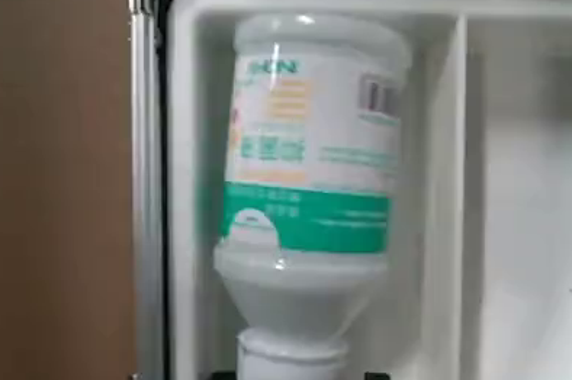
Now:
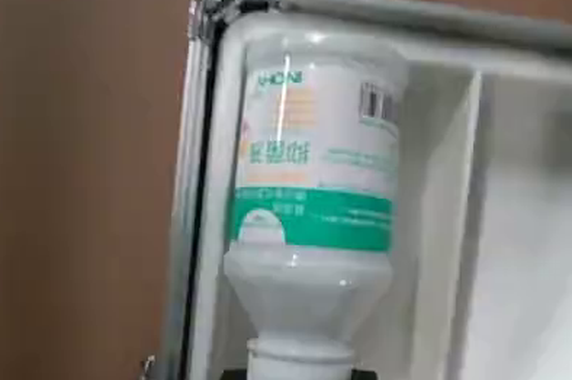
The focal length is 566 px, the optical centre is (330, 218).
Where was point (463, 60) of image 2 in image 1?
[444, 4]
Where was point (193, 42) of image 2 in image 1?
[136, 17]
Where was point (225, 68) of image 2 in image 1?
[176, 43]
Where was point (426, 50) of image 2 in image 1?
out of view
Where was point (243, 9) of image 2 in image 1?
out of view
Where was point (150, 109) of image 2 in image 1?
[122, 108]
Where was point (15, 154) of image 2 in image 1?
out of view
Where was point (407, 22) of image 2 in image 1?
out of view
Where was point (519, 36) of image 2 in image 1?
out of view
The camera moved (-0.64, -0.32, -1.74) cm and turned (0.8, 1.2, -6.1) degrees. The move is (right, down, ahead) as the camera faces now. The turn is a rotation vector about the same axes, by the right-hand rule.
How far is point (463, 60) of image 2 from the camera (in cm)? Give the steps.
Same point in image 1: (444, 4)
Lens distortion: small
Without the rotation = (444, 4) rotated by (-0.8, -1.2, 6.1) degrees = (453, 26)
Shift in y = 26 - 60 = -34 px
Pixels from centre = 26 - 218 = -192 px
Depth = (focal length * move down - pixels from centre * move ahead) / shift = (566 * (-0.32) - (-192) * (-1.74)) / (-34) = (-181.12 - 334.08) / (-34) = -515.2 / (-34) = 15.2 cm
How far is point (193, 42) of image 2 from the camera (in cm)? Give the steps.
Same point in image 1: (136, 17)
Lens distortion: small
Without the rotation = (136, 17) rotated by (-0.8, -1.2, 6.1) degrees = (146, 4)
Shift in x = 146 - 193 = -47 px
Pixels from centre = 146 - 330 = -184 px
Depth = (focal length * move right - pixels from centre * move ahead) / shift = (566 * (-0.64) - (-184) * (-1.74)) / (-47) = (-362.24 - 320.16) / (-47) = -682.4 / (-47) = 14.5 cm
